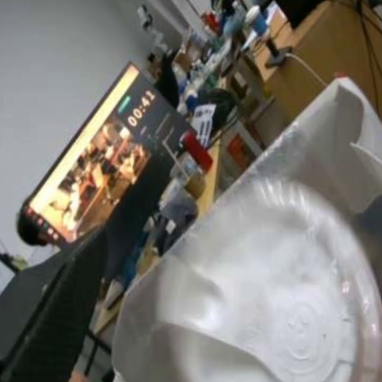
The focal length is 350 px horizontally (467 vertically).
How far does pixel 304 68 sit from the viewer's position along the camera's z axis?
140.6cm

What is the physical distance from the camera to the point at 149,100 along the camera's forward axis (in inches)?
58.69

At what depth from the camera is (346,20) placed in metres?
1.36

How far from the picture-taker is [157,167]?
1.47m

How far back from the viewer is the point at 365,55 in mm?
1395

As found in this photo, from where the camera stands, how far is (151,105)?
1.49 m
